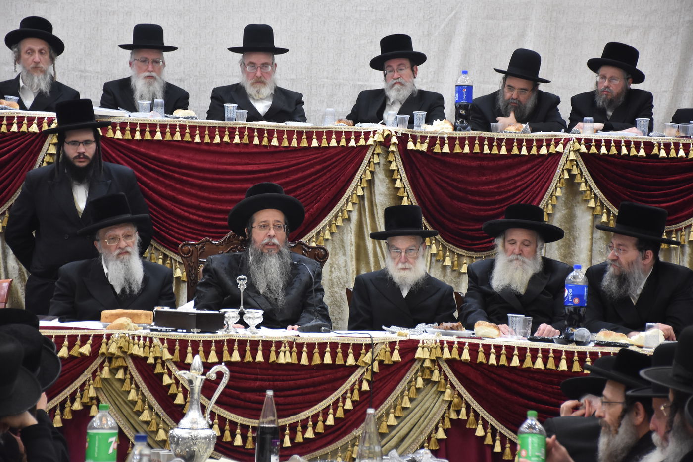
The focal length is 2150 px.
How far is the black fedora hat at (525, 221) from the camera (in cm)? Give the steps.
Edges: (483, 224), (564, 232)
True size ≈ 35.1 cm
Size in pixels = √((564 - 483)² + (232 - 224)²) = 81 px
Distance = focal length × true size / size in pixels = 2150 × 35.1 / 81 = 931.7 cm
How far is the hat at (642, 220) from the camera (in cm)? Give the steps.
Edges: (595, 225), (680, 243)
True size ≈ 35.7 cm
Size in pixels = √((680 - 595)² + (243 - 225)²) = 87 px
Distance = focal length × true size / size in pixels = 2150 × 35.7 / 87 = 882.2 cm
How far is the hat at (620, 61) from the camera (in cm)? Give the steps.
Edges: (587, 61), (645, 77)
True size ≈ 32.2 cm
Size in pixels = √((645 - 587)² + (77 - 61)²) = 60 px
Distance = focal length × true size / size in pixels = 2150 × 32.2 / 60 = 1153.8 cm
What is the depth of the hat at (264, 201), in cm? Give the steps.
Edges: (228, 214), (305, 214)
True size ≈ 33.9 cm
Size in pixels = 305 - 228 = 77 px
Distance = focal length × true size / size in pixels = 2150 × 33.9 / 77 = 946.6 cm
